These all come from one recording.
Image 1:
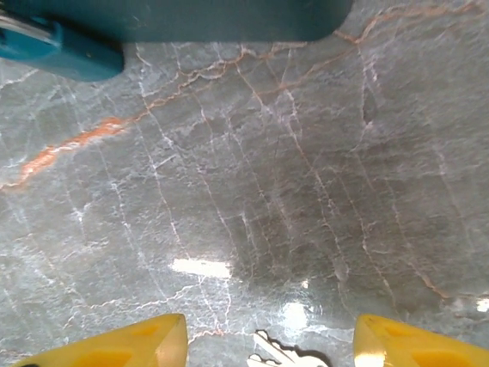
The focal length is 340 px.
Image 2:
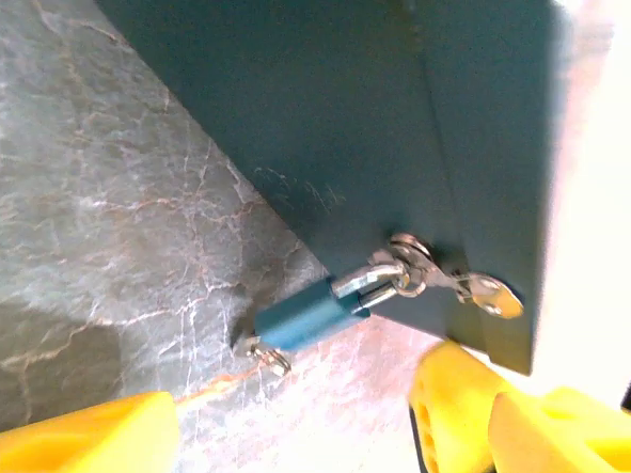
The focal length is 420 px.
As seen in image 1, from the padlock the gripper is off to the right.
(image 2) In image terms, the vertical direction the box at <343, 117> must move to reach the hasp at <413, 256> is down.
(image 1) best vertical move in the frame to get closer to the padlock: up
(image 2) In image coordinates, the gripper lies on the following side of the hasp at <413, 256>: left.
